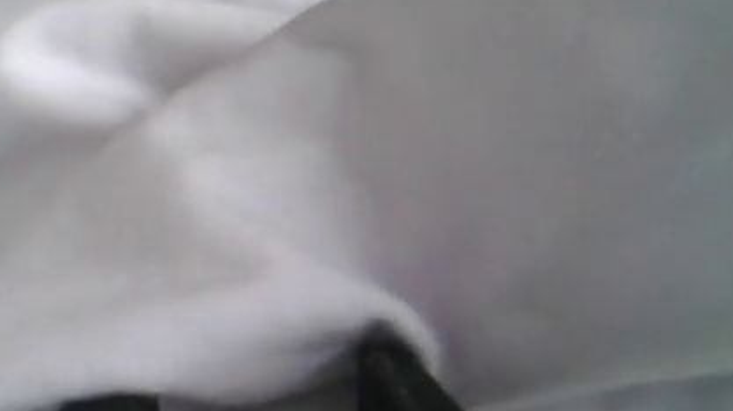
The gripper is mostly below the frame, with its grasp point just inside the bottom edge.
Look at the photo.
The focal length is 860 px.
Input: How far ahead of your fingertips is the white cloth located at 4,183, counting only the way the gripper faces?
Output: 0.043 m
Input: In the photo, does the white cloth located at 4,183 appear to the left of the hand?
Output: yes
